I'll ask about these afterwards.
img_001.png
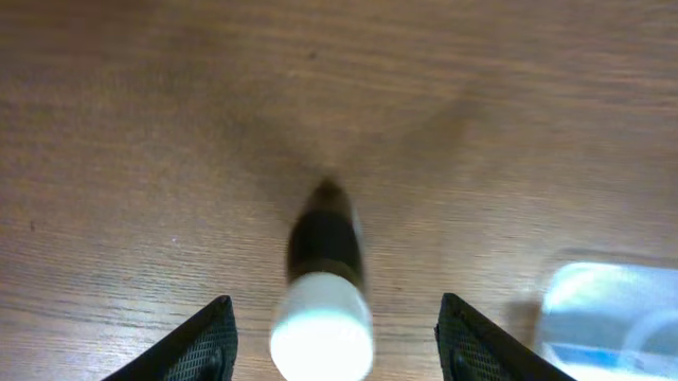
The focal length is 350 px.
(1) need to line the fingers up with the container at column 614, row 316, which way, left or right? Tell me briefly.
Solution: The container at column 614, row 316? right.
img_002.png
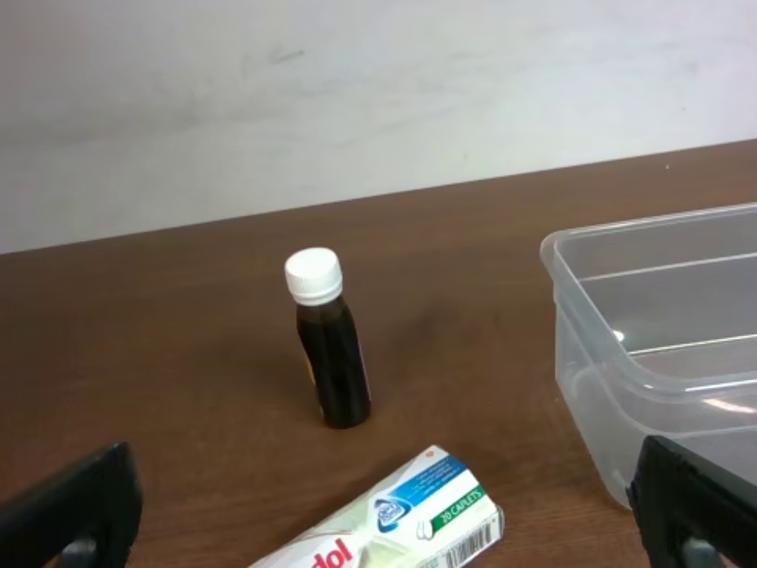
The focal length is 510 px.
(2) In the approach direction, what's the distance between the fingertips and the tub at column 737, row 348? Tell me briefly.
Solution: Something like 22 centimeters.
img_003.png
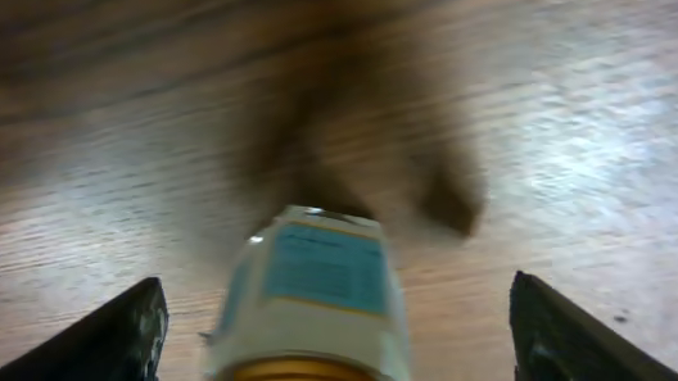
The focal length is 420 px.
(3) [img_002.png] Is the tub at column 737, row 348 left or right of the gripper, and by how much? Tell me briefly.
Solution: Roughly 23 centimeters right.
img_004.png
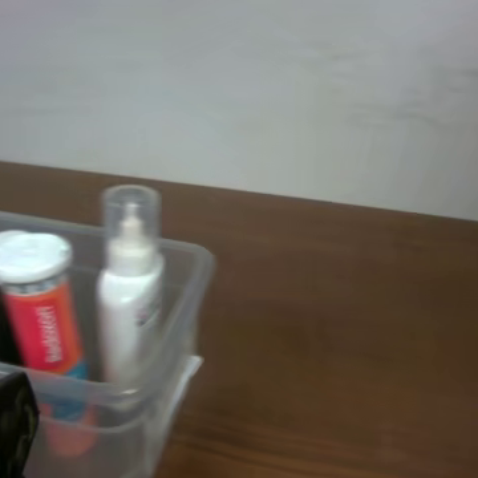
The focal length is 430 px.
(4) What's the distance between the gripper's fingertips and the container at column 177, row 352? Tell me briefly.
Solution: About 14 centimeters straight-line.
